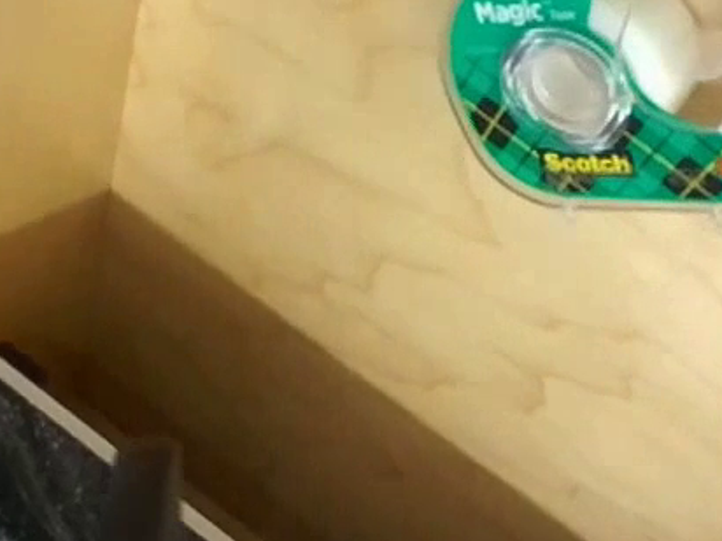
Relative to the camera, the spot at pixel (151, 62) sits at a depth of 478 mm.
The spot at pixel (524, 338) and the spot at pixel (647, 51) sit about 150 mm from each other.
By my estimate, the spot at pixel (524, 338) is 463 mm from the camera.
